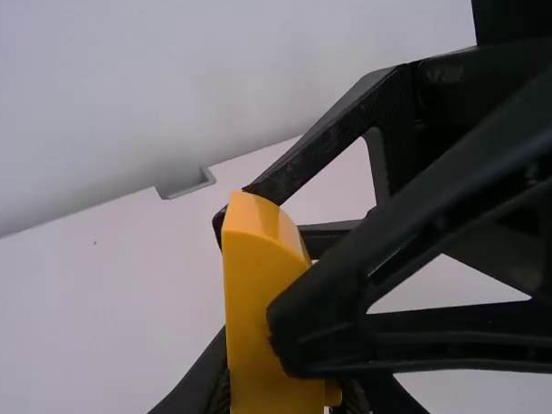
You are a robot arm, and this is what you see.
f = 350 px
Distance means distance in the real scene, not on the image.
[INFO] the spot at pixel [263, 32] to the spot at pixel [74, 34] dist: 18.6 centimetres
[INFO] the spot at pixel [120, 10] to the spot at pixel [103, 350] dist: 28.5 centimetres
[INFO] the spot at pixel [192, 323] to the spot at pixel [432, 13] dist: 52.6 centimetres
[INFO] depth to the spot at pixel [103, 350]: 28.1 centimetres
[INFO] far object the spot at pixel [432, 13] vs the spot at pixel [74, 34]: the spot at pixel [432, 13]
